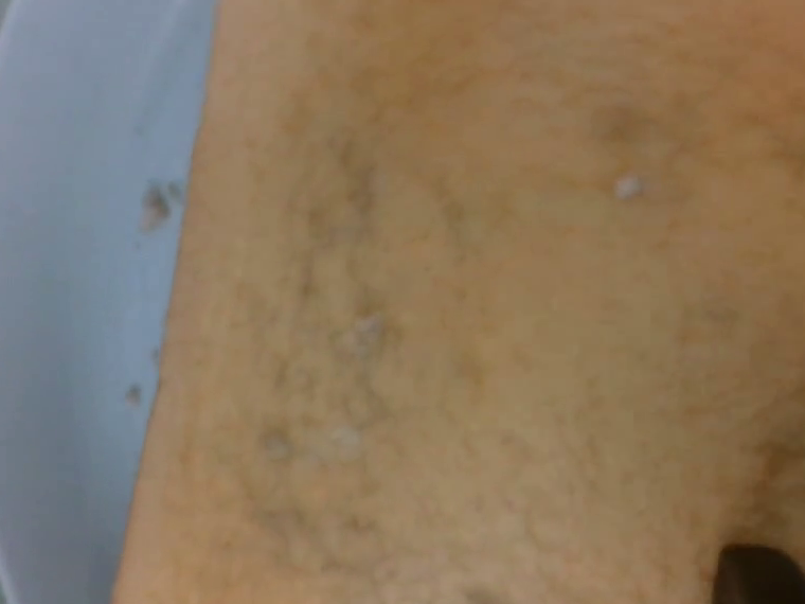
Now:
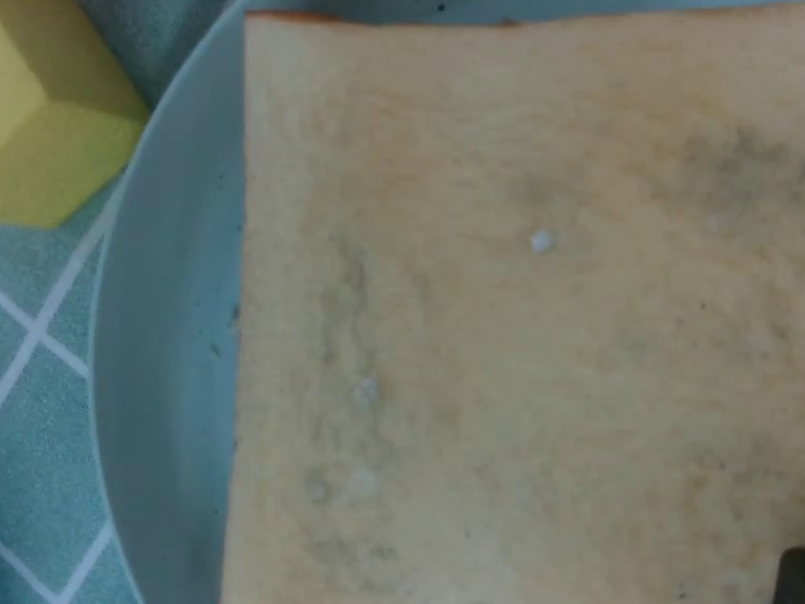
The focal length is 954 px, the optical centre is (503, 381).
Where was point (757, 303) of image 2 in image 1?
moved
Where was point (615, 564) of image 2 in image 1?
moved
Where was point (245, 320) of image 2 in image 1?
moved
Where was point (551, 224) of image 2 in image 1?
moved
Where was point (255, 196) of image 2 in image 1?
moved
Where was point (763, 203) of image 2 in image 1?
moved
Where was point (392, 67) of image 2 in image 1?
out of view
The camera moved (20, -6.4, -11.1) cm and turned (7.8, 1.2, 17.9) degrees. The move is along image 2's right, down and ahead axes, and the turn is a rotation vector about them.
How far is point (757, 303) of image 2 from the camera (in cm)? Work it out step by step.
Match in image 1: it moved, so can't triangulate
Depth by eye ~ 10.6 cm
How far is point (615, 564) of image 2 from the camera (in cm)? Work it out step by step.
Match in image 1: it moved, so can't triangulate
Depth by eye ~ 12.0 cm
